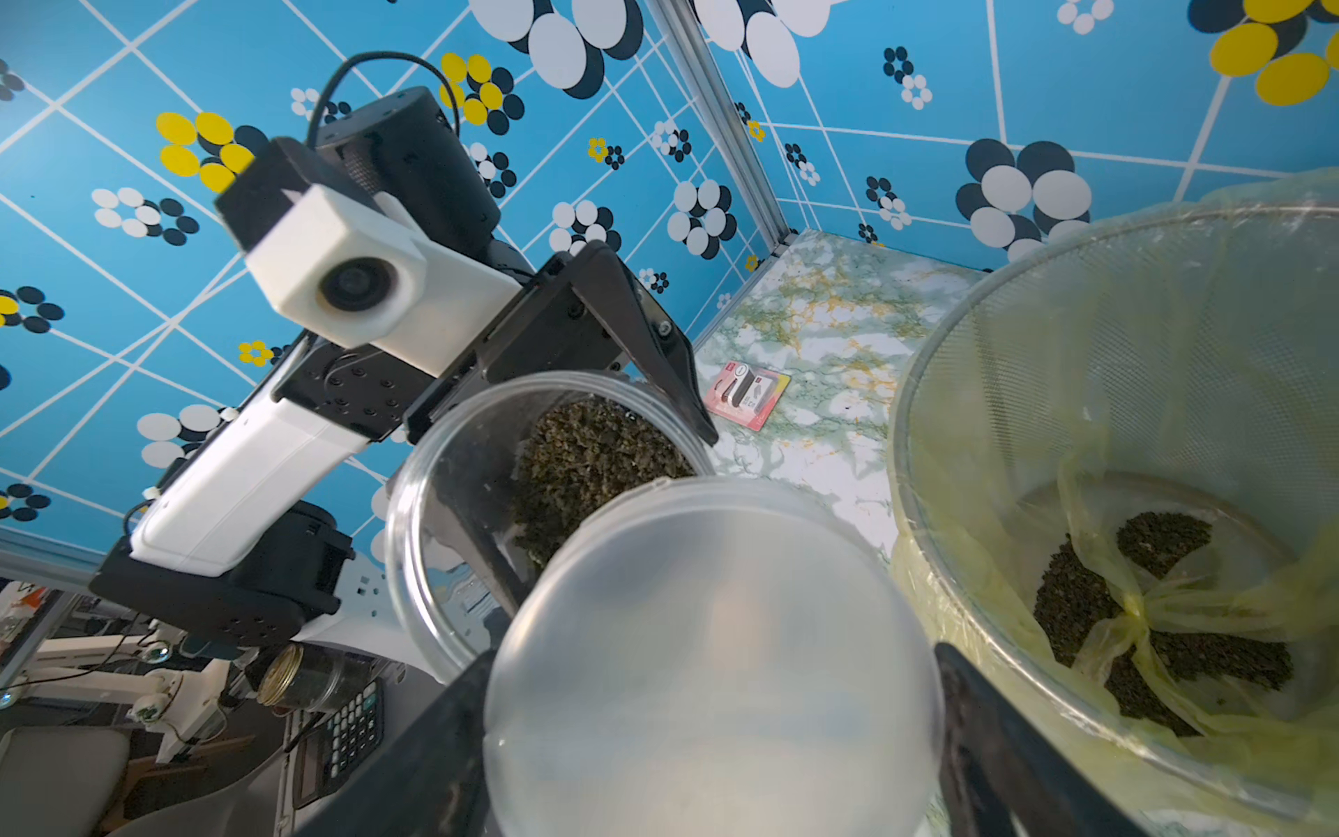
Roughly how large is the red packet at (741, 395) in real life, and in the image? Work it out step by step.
Actual span ≈ 9.3 cm
Edges: (728, 419), (759, 367)
Apparent span = √((759 − 728)² + (419 − 367)²) = 61 px
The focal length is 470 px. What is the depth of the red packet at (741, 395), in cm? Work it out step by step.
Depth = focal length × actual span ÷ apparent span = 470 × 9.3 ÷ 61 = 71.7 cm
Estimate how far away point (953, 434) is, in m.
0.320
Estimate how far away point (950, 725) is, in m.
0.082
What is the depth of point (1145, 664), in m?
0.347
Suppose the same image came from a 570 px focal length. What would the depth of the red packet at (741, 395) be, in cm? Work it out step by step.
Depth = focal length × actual span ÷ apparent span = 570 × 9.3 ÷ 61 = 86.9 cm
